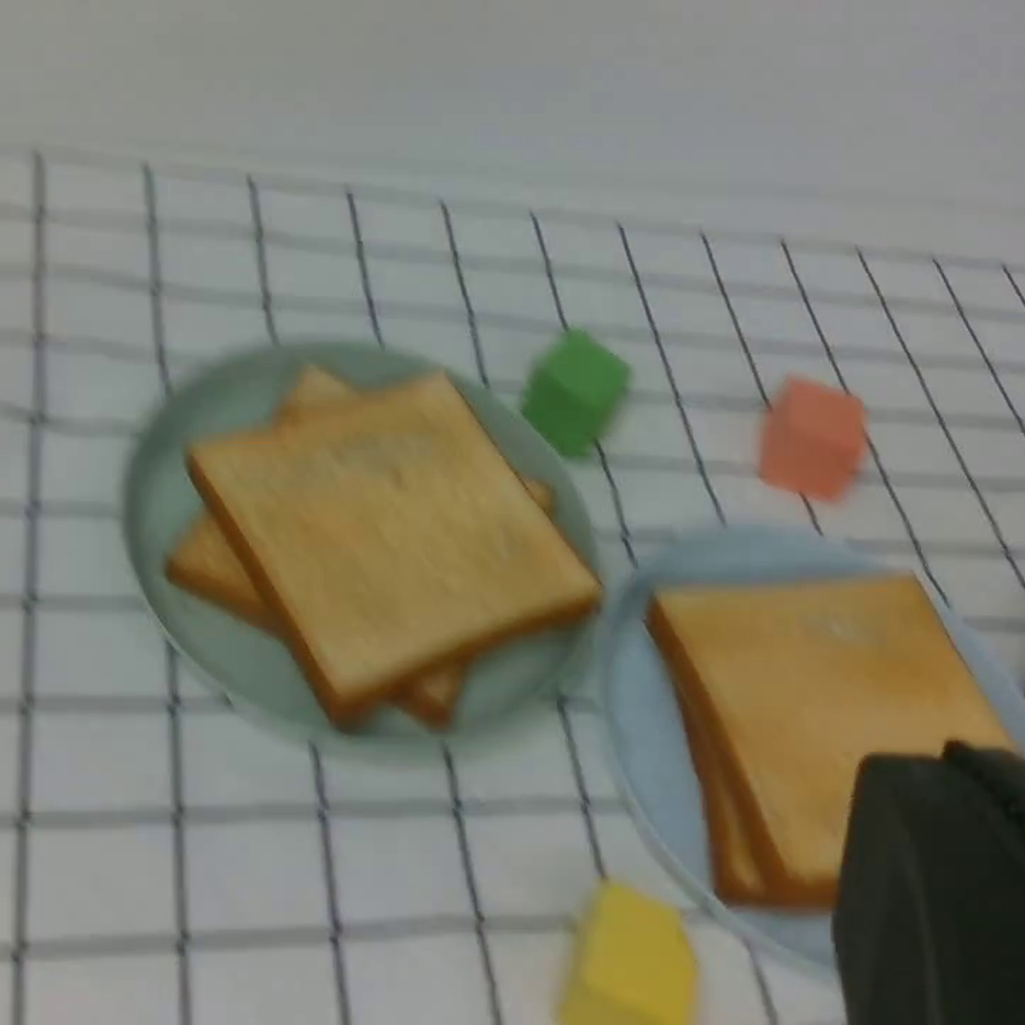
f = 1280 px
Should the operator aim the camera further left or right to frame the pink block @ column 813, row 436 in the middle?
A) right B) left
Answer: A
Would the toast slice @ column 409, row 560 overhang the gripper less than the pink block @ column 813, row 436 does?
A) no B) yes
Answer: A
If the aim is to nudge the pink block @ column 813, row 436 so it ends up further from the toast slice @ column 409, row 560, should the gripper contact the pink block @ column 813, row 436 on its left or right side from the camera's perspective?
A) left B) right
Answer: A
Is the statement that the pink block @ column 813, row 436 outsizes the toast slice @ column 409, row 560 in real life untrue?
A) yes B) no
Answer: A
